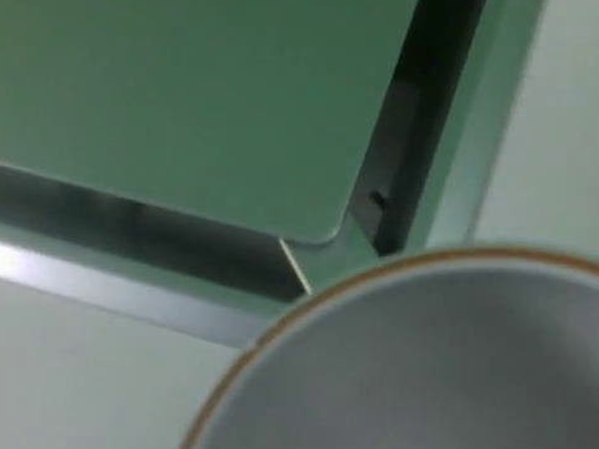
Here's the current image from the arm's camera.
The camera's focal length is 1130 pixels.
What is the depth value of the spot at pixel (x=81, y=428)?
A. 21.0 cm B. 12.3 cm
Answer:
A. 21.0 cm
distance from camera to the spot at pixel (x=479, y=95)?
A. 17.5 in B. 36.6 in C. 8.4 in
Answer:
C. 8.4 in
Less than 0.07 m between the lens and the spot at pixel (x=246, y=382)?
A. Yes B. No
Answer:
B. No
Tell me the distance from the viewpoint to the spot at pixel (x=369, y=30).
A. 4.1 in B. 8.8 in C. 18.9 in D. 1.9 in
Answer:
B. 8.8 in
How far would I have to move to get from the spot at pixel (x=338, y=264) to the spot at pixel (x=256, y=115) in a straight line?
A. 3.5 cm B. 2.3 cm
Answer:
A. 3.5 cm
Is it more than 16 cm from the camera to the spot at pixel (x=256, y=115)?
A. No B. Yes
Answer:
B. Yes
